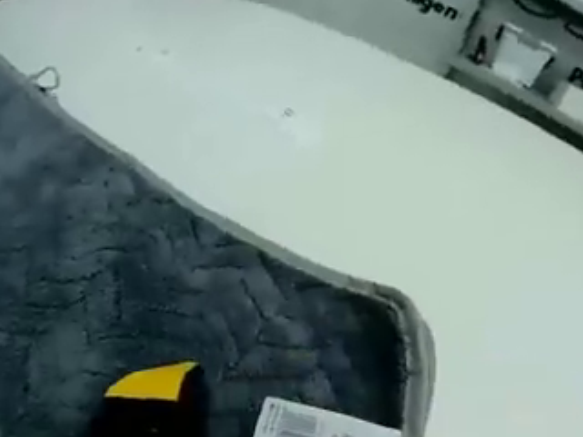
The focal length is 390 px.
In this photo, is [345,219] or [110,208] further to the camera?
[345,219]

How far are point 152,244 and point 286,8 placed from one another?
273.6cm

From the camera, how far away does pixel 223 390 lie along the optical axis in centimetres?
12.9

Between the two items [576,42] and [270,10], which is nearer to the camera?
[270,10]

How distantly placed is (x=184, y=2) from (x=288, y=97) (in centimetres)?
52.4

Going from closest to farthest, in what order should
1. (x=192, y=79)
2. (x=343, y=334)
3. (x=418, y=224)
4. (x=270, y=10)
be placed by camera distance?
(x=343, y=334)
(x=418, y=224)
(x=192, y=79)
(x=270, y=10)

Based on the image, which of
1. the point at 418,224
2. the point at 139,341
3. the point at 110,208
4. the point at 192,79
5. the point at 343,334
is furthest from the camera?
the point at 192,79

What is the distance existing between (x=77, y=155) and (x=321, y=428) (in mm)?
209

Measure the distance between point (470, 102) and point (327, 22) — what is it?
212.6 centimetres

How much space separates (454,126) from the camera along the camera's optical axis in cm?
50.4

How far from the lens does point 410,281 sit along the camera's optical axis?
0.222m

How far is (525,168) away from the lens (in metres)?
0.455

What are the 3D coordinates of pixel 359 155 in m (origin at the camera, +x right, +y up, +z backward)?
(0.061, 0.057, -0.340)

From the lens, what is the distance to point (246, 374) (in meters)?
0.137

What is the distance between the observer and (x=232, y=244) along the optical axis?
191 mm

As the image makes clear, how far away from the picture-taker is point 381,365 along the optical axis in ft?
0.479

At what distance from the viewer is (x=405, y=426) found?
0.122m

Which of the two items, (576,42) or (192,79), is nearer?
(192,79)

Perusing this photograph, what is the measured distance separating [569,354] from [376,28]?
2591 mm

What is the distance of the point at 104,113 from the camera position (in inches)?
11.31

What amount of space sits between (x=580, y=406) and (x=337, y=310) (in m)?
0.155

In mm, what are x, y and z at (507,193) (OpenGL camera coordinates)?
(229, 25, -366)

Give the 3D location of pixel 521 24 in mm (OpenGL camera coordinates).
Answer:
(1385, 1244, -1883)
